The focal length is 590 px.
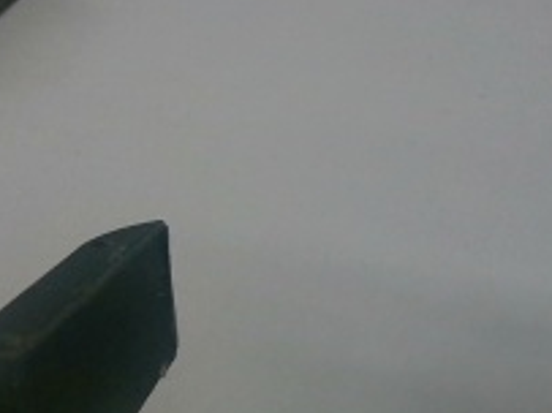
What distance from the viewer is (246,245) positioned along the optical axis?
208mm

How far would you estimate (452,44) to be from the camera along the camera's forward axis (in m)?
0.25

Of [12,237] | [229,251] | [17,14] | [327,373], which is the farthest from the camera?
[17,14]

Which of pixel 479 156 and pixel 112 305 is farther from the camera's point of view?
pixel 479 156

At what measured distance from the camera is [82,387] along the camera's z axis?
74 millimetres

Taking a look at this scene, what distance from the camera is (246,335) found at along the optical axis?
0.610ft

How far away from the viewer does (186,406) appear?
0.579 ft

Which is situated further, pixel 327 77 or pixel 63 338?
pixel 327 77

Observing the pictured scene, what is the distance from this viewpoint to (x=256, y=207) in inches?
8.57

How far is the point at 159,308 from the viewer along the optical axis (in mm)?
93

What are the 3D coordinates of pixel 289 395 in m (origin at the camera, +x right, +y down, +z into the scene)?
(0.004, 0.054, 0.170)

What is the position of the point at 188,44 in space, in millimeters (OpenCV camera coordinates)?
(-40, -77, 292)

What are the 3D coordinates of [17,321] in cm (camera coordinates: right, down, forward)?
(-2.8, 1.3, 7.0)

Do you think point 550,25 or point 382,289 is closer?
point 382,289

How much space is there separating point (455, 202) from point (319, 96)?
8.0cm

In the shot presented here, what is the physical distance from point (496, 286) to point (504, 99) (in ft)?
0.29

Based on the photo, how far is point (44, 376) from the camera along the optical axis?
0.07 m

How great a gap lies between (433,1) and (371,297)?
16.3cm

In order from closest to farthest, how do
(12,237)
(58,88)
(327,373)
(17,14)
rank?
(327,373)
(12,237)
(58,88)
(17,14)

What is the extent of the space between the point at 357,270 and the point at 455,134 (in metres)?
0.07

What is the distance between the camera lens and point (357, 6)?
0.28 m
